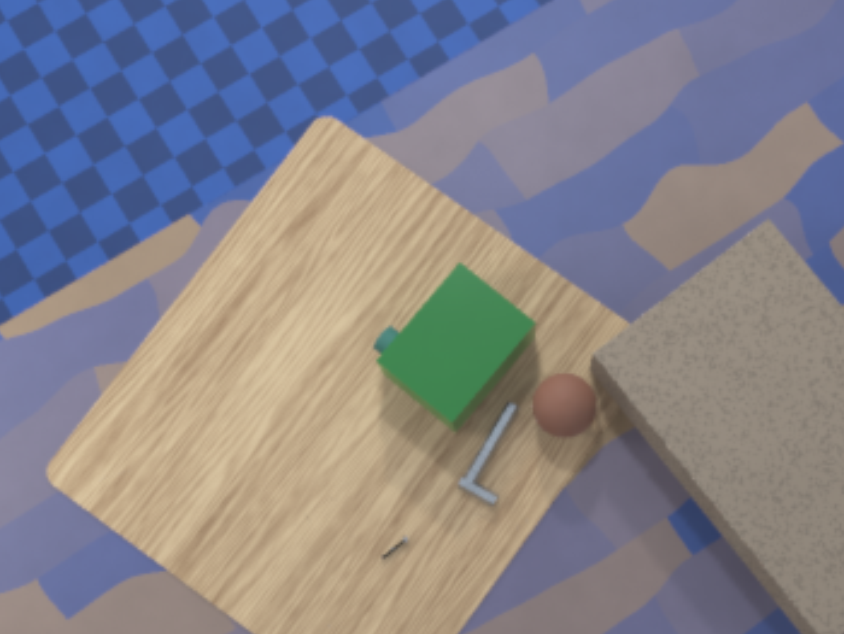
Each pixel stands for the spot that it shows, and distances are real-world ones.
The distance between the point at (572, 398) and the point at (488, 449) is 0.071 m.
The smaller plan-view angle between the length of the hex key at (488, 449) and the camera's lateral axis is 59°.
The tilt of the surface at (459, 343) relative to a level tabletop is 0°.
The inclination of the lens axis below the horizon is 76°.
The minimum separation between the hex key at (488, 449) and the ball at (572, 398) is 0.013 m.
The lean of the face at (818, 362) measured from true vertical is 90°.
